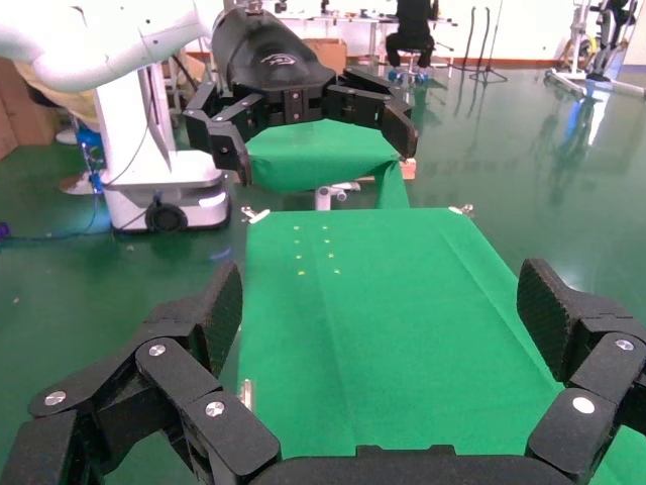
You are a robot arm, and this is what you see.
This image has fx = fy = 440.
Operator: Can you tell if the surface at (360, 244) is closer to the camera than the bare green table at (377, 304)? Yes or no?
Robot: No.
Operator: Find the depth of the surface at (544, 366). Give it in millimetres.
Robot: 647
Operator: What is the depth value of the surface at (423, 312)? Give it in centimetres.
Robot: 76
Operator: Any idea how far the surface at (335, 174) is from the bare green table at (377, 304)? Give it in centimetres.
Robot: 64
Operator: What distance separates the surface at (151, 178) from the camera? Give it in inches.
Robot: 68
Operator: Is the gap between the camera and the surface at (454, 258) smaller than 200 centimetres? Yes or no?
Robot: Yes.
